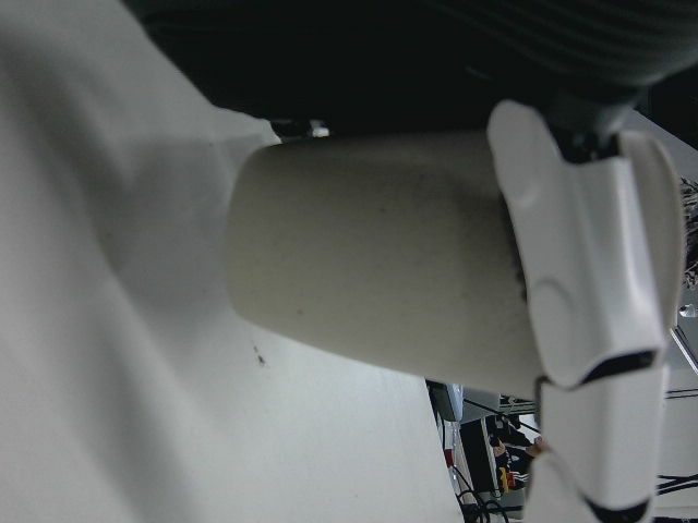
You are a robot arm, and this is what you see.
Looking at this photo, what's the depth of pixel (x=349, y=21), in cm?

8 centimetres.

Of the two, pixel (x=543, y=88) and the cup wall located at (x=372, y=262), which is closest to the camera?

Pixel (x=543, y=88).

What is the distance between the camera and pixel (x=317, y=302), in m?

0.12 metres.

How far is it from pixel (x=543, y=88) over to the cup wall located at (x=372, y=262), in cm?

5 centimetres.

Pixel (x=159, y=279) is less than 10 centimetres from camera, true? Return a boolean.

False

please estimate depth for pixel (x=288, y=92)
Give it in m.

0.09 metres.

